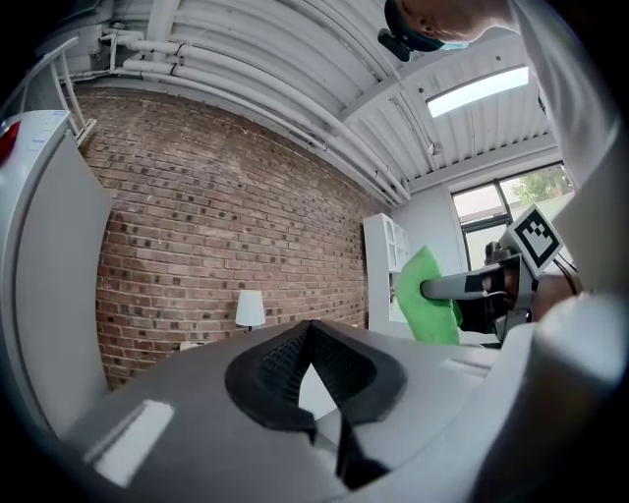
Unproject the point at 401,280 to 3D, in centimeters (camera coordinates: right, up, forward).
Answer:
(14.4, -5.1, 21.7)

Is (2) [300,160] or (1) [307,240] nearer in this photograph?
(1) [307,240]

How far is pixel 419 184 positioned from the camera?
92.94 inches

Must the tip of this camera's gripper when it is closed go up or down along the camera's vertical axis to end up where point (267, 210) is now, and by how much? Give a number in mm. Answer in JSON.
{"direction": "up", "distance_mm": 333}

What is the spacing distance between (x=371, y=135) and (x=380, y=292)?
6.504 feet

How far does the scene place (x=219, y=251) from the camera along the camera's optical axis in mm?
780

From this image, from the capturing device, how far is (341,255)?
1.481 meters

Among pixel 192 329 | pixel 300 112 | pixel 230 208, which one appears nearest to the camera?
pixel 192 329

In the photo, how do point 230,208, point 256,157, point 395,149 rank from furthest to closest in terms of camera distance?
1. point 395,149
2. point 256,157
3. point 230,208

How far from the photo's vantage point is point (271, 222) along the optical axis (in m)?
1.040

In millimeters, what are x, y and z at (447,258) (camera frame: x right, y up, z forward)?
(2258, -164, 1973)

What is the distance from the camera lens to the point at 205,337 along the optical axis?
2.083ft

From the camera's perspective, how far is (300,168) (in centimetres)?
133.3

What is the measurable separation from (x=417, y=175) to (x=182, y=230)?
11.375 ft

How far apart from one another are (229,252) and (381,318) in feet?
5.036

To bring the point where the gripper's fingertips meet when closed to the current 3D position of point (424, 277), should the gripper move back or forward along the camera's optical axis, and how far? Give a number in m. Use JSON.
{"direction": "forward", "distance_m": 0.075}

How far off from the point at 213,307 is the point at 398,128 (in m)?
2.681

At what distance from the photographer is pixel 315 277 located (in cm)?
121.5

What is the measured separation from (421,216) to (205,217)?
10.235 feet

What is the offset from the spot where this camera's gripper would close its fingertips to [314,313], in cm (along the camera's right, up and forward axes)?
(1.2, -47.2, 103.1)

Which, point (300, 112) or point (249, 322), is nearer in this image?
point (249, 322)

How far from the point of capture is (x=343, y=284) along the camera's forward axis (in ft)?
4.676

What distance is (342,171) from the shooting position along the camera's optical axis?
1844mm

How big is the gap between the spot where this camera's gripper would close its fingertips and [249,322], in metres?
0.704

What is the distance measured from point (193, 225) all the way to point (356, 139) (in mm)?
1632

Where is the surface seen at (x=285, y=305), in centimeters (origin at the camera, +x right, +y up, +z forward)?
(-18.9, -39.3, 99.3)

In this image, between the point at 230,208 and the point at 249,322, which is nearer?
the point at 249,322
